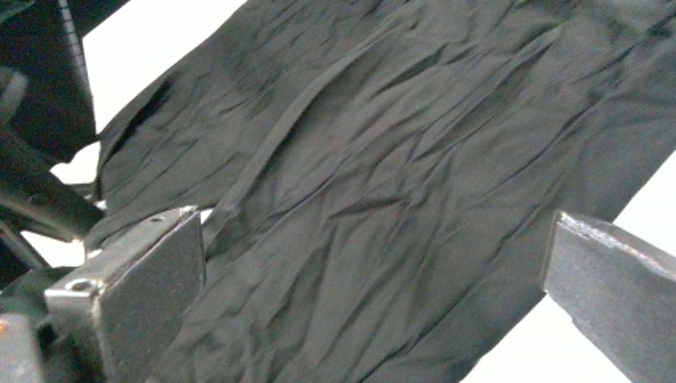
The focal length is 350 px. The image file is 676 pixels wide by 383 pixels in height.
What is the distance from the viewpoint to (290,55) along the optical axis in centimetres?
29.2

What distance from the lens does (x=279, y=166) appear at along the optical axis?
9.56 inches

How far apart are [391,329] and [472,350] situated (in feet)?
0.123

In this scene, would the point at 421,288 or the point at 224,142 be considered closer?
the point at 421,288

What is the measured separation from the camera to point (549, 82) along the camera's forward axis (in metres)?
0.194

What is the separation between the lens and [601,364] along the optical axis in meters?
0.134

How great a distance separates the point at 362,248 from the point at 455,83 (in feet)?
0.389

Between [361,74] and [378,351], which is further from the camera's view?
[361,74]

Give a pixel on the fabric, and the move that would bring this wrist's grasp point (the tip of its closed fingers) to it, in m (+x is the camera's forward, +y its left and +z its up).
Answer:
(399, 160), offset (0.097, -0.028, 0.025)

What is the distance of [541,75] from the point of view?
198 mm

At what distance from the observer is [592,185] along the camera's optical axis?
16.4 cm

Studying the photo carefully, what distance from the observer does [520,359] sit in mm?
145

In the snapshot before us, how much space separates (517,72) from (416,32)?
80 millimetres

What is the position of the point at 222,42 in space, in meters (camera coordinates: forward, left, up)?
(0.340, 0.113, 0.147)

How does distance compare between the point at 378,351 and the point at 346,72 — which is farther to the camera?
the point at 346,72

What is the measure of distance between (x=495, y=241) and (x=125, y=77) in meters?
0.413

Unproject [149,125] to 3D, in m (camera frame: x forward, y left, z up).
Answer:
(0.327, 0.178, 0.062)

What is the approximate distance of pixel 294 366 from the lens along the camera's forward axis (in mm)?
180
